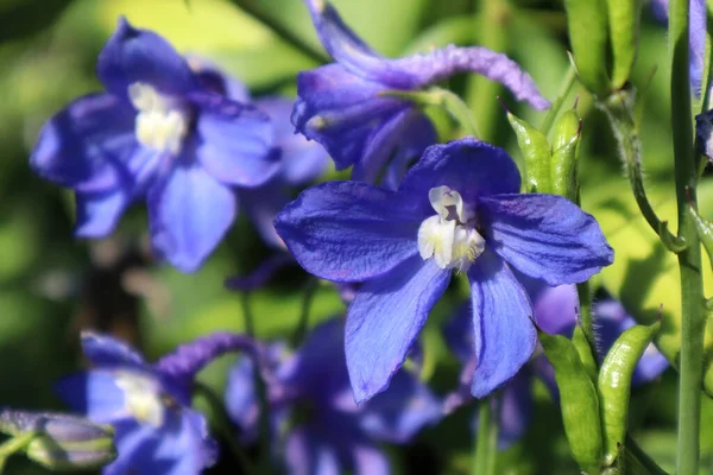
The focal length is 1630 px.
Relative to the camera, the light blue petal @ 389,322 sits at a depth of 7.5 inches.
Checking the white flower center @ 449,232 against the point at 174,228, the farther from the camera turns out to be the point at 174,228.
The distance from the camera to the dark blue petal @ 349,230 is 7.4 inches.
In this image, the depth of the point at 477,196 is roughly 7.3 inches.
Along the camera's viewing axis, the green seed pod @ 620,385 is 6.7 inches out.
Measured in 3D, the distance from the white flower center @ 449,232 to the dark blue petal @ 349,230 is 0.5 inches.
